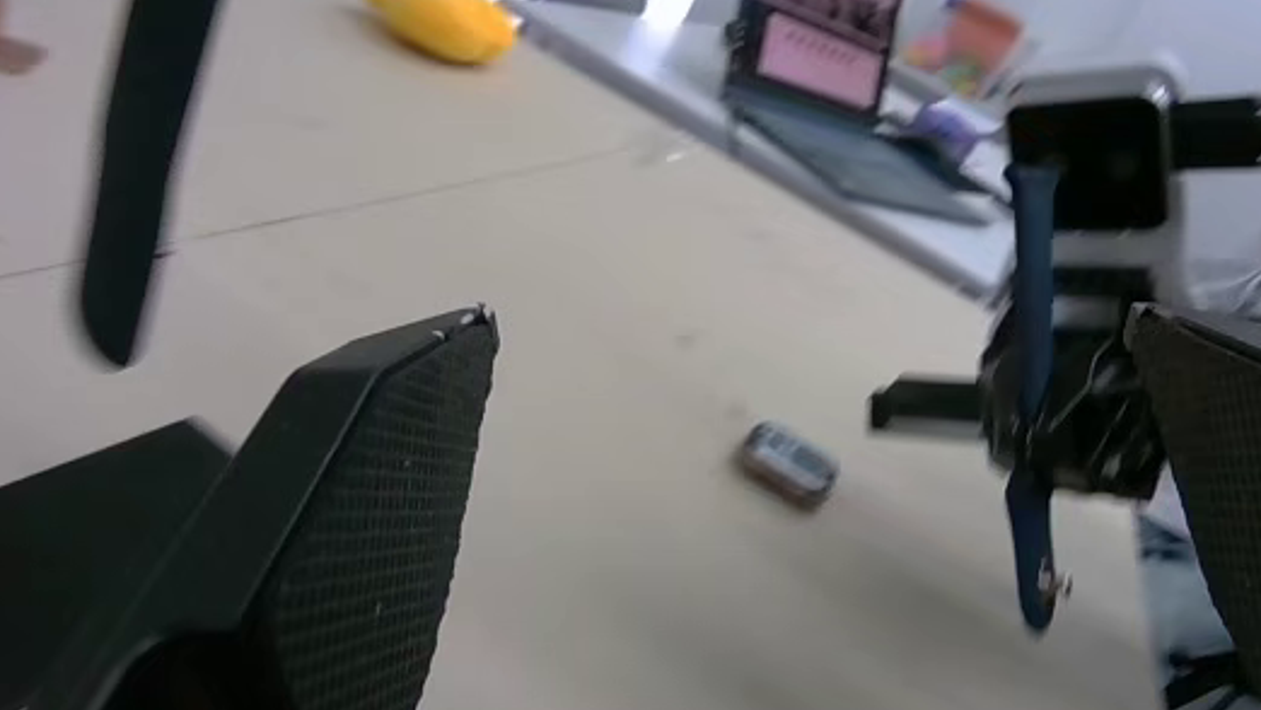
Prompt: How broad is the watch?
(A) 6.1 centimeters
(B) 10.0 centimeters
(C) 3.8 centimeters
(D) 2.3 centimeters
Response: C

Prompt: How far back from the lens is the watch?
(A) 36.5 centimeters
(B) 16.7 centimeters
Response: A

